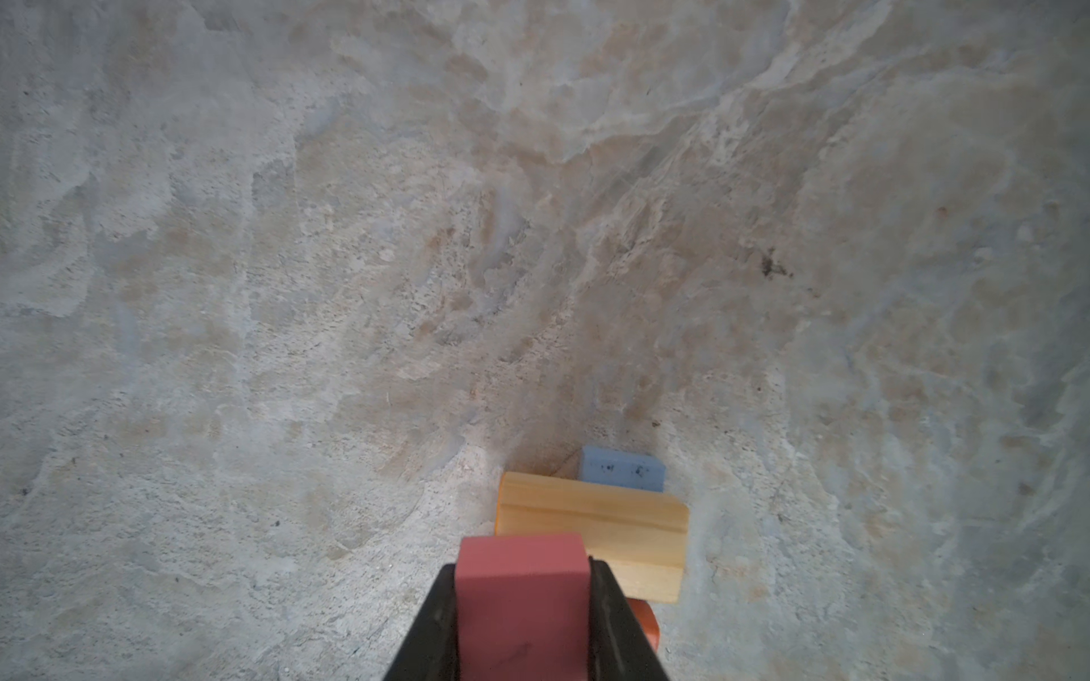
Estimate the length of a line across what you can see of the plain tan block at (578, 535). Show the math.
Real span: about 6.0 cm
Endpoints: (496, 523), (685, 551)
Apparent span = sqrt((685 - 496)^2 + (551 - 523)^2) = 191 px
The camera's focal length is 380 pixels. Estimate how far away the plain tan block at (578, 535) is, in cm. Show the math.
Distance from the camera = focal length * real span / apparent span = 380 * 6.0 / 191 = 11.9 cm
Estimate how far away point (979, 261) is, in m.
0.143
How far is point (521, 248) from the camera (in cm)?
15.0
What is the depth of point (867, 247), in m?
0.144
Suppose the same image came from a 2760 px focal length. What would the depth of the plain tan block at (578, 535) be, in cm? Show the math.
Distance from the camera = focal length * real span / apparent span = 2760 * 6.0 / 191 = 86.7 cm
